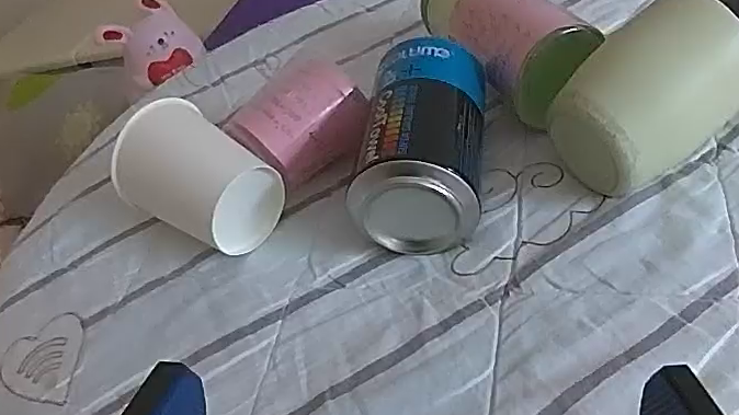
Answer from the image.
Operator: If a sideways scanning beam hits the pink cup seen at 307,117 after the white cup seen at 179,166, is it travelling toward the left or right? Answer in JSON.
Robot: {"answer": "right"}
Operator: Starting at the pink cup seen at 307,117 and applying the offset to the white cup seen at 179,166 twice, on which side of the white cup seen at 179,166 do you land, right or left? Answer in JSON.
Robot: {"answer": "left"}
